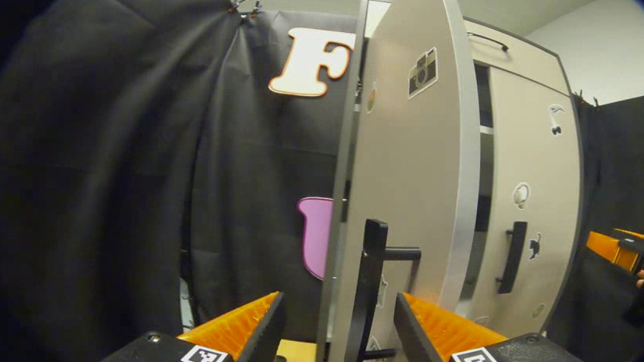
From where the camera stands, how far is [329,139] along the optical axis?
2.195 feet

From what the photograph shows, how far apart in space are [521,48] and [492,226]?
1.499 ft

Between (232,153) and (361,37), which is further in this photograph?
(232,153)

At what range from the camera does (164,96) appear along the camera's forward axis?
1.467 ft

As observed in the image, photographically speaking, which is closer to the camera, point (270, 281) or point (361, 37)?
point (361, 37)

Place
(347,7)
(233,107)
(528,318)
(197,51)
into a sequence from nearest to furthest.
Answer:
(528,318) → (197,51) → (233,107) → (347,7)

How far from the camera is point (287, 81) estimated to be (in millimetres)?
674

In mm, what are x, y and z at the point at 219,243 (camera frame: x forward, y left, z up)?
(631, 286, -192)

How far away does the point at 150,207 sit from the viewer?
46.4 cm

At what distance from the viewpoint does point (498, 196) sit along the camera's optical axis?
13.98 inches

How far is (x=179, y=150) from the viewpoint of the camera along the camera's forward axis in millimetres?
532

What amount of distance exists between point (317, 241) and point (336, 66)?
0.578 metres

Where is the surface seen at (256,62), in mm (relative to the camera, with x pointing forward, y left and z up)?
(702, 218, 430)

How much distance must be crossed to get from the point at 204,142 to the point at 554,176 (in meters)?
0.835

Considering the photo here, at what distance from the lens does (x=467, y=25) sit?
0.351 m

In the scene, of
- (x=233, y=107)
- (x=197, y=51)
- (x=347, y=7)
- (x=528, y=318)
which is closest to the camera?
(x=528, y=318)

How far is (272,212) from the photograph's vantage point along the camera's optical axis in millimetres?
685

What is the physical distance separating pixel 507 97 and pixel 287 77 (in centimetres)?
58.0

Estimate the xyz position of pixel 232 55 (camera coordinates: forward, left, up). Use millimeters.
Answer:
(683, 302, 465)

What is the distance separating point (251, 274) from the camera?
67.2 centimetres

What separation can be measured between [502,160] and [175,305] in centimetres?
84.3

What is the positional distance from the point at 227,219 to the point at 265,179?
0.165 metres

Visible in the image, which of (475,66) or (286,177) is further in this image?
(286,177)
